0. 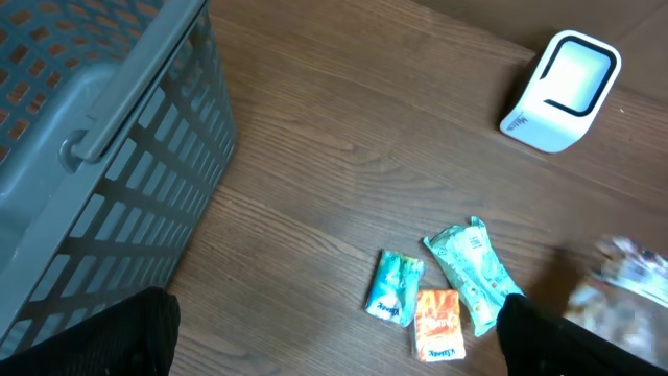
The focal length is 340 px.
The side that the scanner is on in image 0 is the right.
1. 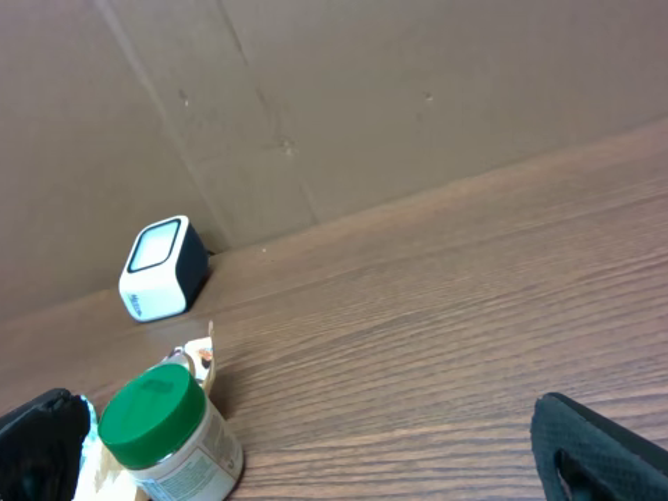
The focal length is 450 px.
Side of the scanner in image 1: left.
